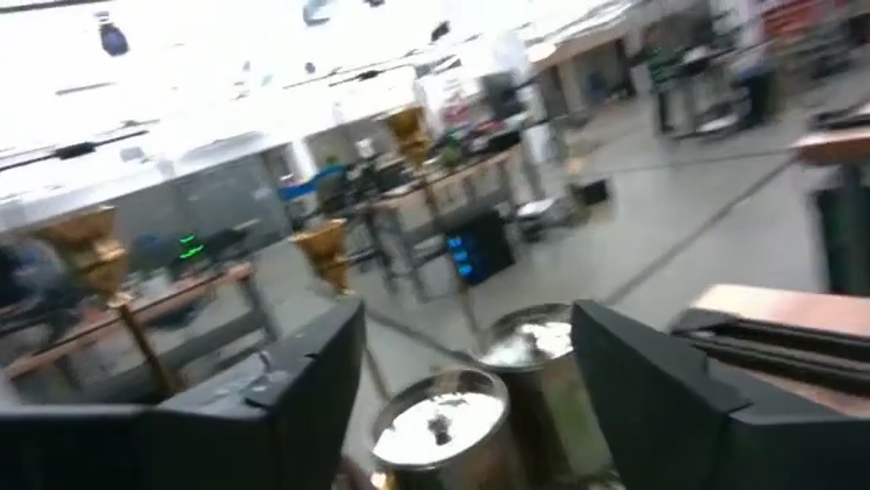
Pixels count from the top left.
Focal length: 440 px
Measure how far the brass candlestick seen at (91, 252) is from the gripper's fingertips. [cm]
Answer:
19.3 centimeters, roughly.
